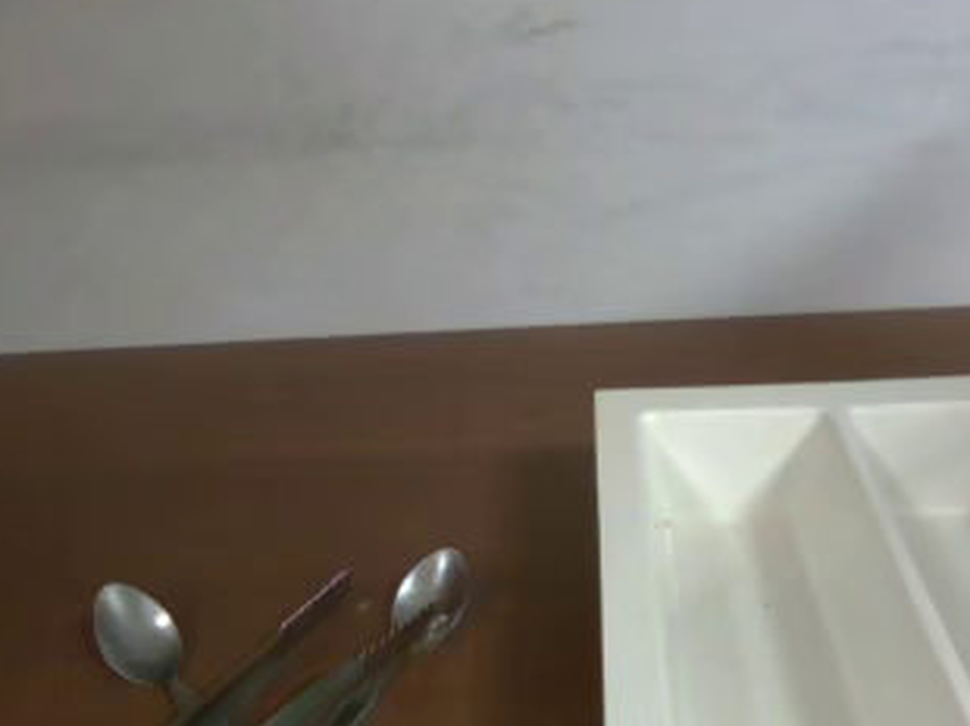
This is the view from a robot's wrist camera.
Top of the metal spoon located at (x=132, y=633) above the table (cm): 2.8
